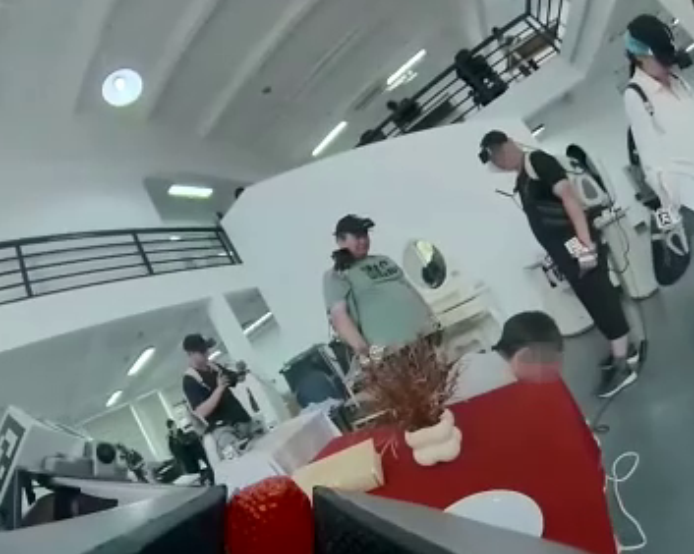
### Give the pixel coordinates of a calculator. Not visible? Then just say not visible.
not visible

